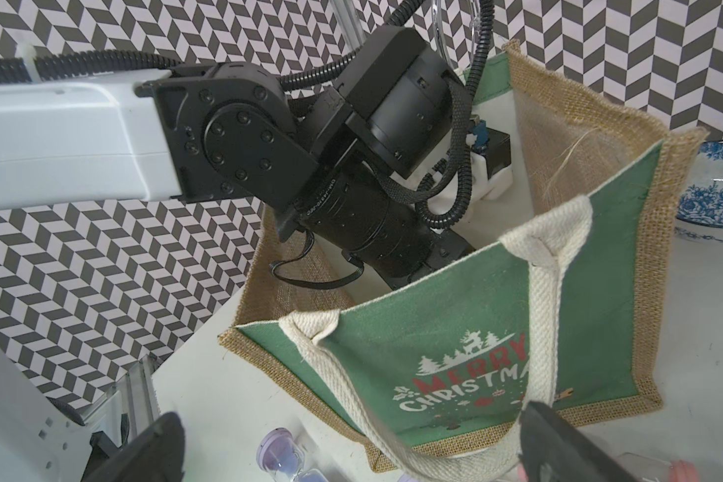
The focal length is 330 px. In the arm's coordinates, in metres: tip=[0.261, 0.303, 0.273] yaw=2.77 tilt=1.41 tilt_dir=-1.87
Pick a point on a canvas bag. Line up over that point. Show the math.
Canvas bag: pixel (421, 368)
Where the gripper would land: below the image
Offset right in the image ≈ 0.014 m
Offset up in the image ≈ 0.074 m
Image right, in the arm's axes = (cos(yaw), sin(yaw)) = (cos(2.77), sin(2.77)) = (-0.932, 0.363)
Image up, in the arm's axes = (-sin(yaw), cos(yaw)) = (-0.363, -0.932)
Move = offset right × image right + offset up × image up = 0.014 × (-0.932, 0.363) + 0.074 × (-0.363, -0.932) = (-0.040, -0.064) m
Target = tip + move = (0.261, 0.303) + (-0.040, -0.064) = (0.221, 0.239) m
Length of the move = √((-0.040)² + (-0.064)²) = 0.075 m
Lined up before the move (within 0.02 m)? 0.075 ≥ 0.02, so no
